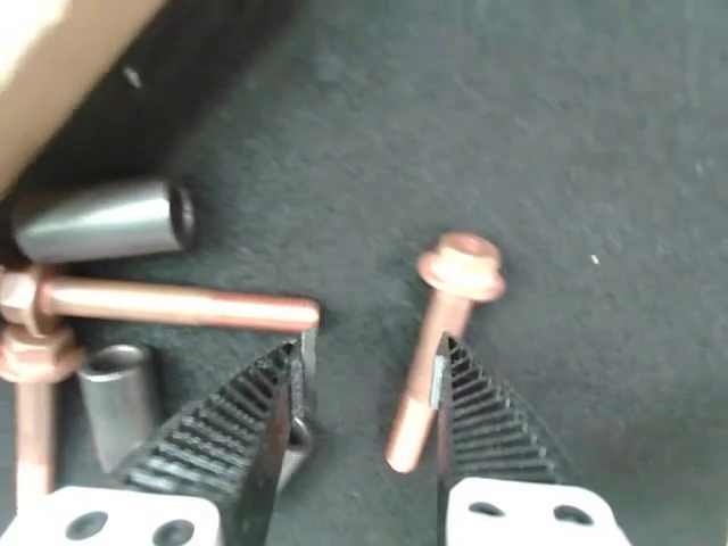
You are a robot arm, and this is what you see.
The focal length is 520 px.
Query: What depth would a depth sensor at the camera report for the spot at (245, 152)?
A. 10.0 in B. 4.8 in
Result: B
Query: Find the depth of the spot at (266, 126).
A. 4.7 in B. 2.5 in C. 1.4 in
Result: A
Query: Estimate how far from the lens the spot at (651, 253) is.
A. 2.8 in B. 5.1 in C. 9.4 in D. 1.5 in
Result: B
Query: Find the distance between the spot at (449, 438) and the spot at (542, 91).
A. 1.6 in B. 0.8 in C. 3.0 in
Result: C
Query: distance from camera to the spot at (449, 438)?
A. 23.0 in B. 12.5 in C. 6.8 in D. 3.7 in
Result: D
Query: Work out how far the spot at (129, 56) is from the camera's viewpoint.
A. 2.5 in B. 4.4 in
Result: B
